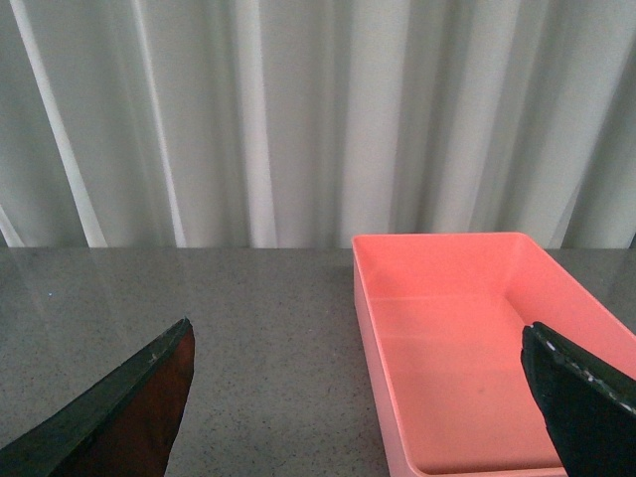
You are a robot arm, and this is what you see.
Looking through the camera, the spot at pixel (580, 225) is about 0.705m away.
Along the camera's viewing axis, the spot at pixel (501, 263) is 0.572m out.
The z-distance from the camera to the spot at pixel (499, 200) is 0.690m.
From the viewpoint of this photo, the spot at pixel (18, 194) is 0.668m away.
